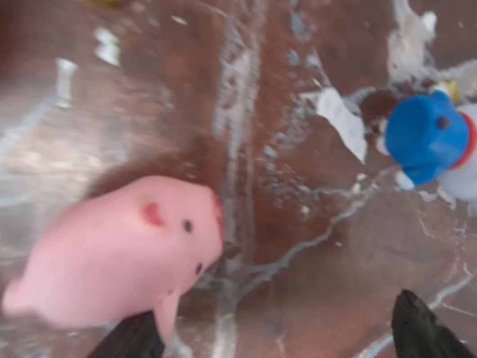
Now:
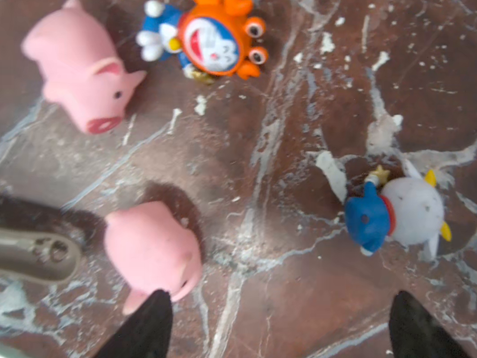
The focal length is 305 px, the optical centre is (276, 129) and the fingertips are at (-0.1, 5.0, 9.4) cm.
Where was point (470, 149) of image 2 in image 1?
out of view
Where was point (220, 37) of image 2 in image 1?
out of view
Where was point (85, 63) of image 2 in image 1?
out of view
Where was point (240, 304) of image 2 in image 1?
[238, 332]
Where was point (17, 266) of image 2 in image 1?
out of view
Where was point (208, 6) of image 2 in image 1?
out of view
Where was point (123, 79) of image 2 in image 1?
out of view
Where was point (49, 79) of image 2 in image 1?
out of view
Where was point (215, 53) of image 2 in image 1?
out of view
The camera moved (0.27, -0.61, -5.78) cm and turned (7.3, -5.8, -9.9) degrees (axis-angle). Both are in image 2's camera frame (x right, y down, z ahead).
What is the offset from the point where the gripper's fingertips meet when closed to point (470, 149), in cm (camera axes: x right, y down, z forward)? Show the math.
Match in image 1: out of view, so can't triangulate
Estimated depth ≈ 16.0 cm
Right of the camera = (x − centre x) × depth / focal length = (470 − 276) × 16.0 / 305 = 10.2 cm
Down from the camera = (y − centre y) × depth / focal length = (149 − 129) × 16.0 / 305 = 1.0 cm
Offset = (right, down, depth) − fingertips = (10.2, 1.0, 16.0) − (-0.1, 5.0, 9.4) = (10.3, -4.0, 6.6) cm
If I closed now, would that point be between the fingertips? no
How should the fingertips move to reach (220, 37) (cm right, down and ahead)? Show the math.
Match in image 1: out of view, so can't triangulate
Estimated depth ≈ 11.8 cm
Right of the camera ≈ -2.2 cm
Down from the camera ≈ -3.4 cm
Offset = (right, down, depth) − fingertips = (-2.2, -3.4, 11.8) − (-0.1, 5.0, 9.4) = (-2.1, -8.4, 2.4) cm
If I closed now, would that point be between the fingertips? no
